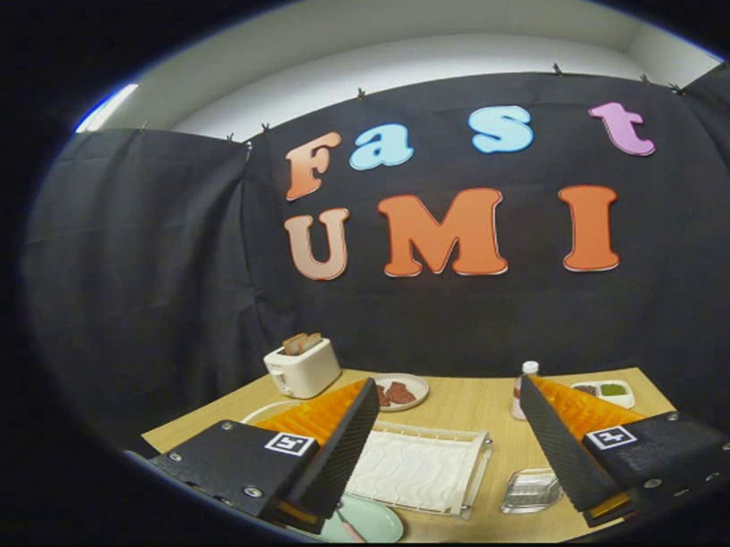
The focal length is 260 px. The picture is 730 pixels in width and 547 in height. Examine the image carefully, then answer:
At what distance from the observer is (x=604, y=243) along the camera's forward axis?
48.3 cm

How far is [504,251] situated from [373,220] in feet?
1.372

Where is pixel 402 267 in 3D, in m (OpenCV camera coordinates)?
(0.119, -0.017, 0.800)

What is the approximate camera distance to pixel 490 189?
63.9 centimetres

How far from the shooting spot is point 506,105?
0.581 meters

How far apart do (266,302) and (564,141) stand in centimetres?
126.2

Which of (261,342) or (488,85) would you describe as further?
(261,342)

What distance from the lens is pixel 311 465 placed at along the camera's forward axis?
68 mm

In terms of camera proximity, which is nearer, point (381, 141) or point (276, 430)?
point (276, 430)

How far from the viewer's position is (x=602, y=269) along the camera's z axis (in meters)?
0.492

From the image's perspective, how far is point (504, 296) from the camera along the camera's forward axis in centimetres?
65.1

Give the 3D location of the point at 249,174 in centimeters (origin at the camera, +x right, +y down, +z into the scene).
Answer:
(-58.1, -46.8, 110.5)

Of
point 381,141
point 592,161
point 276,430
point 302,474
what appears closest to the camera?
point 302,474

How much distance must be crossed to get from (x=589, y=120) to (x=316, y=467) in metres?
0.936

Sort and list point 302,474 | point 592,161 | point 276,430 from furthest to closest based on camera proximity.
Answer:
point 592,161, point 276,430, point 302,474

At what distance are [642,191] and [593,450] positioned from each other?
858 mm

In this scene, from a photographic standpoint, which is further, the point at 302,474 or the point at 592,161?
the point at 592,161

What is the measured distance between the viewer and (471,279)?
69.5cm

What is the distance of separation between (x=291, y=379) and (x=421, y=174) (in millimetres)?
708

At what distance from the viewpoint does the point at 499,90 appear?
1.913ft

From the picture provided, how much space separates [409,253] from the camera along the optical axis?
0.785 m

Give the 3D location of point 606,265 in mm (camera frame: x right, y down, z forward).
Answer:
(668, -31, 486)

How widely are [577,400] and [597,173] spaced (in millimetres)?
765
